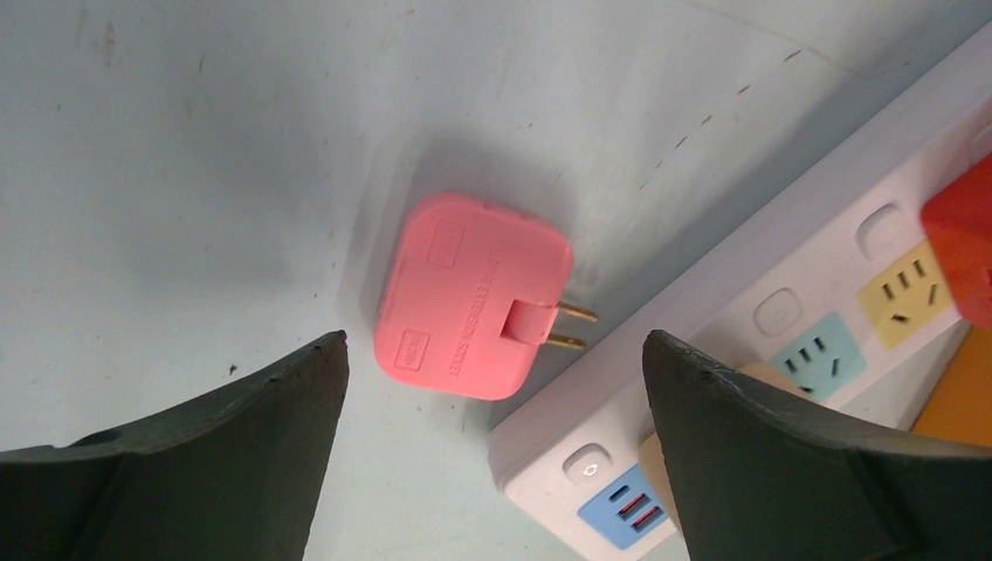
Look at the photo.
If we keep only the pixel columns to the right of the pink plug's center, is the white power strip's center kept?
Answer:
Yes
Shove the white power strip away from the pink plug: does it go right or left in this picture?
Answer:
Right
